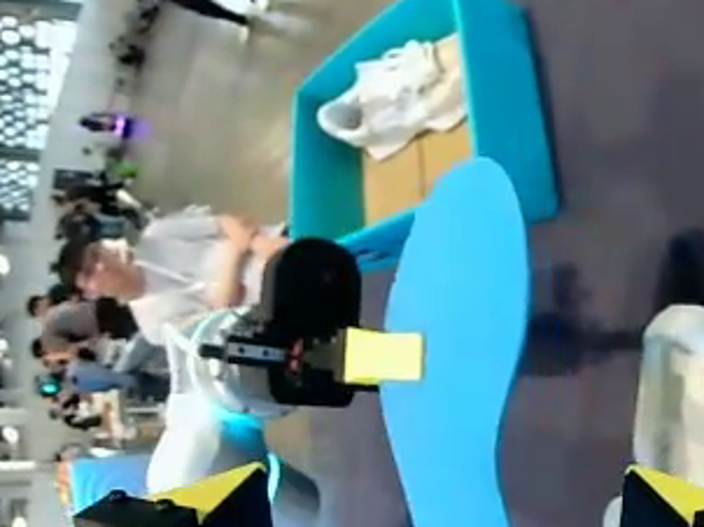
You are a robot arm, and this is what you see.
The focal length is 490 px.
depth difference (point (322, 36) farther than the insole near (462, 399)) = 2.59 m
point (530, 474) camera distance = 0.51 m
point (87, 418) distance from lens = 4.66 m
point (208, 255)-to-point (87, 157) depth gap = 4.65 m
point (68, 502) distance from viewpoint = 2.63 m
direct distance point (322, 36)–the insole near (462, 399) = 2.98 m
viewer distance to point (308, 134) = 0.78 m
